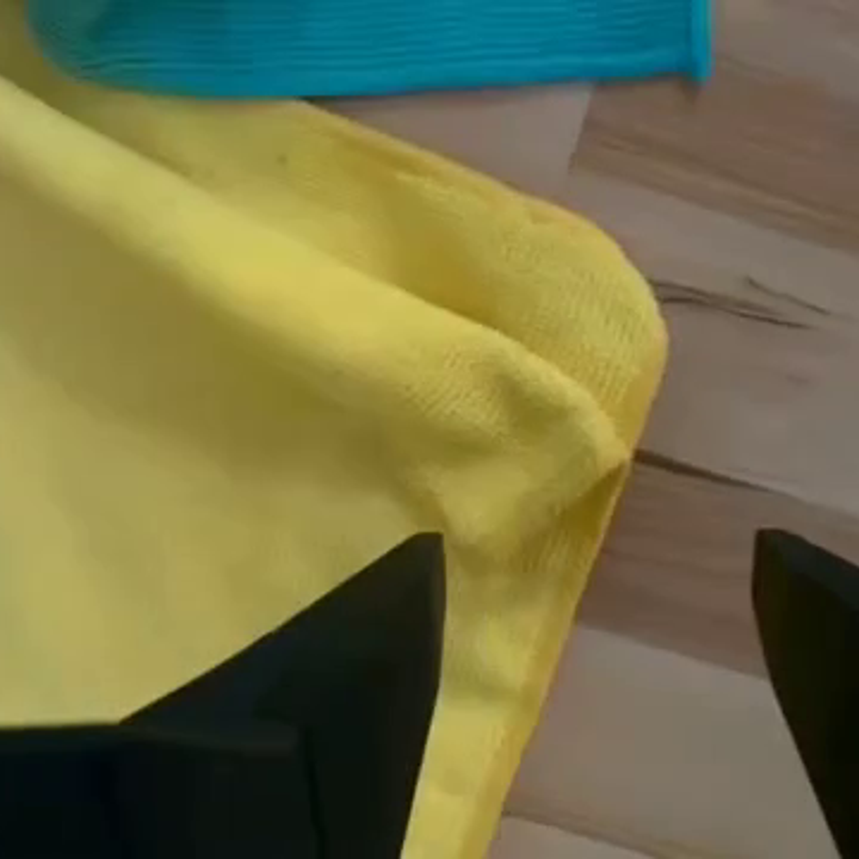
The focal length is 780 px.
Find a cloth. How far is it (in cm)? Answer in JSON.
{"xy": [230, 48], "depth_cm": 16.9}
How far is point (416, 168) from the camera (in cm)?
17.0
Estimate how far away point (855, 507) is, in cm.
17.6
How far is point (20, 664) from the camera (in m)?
0.192
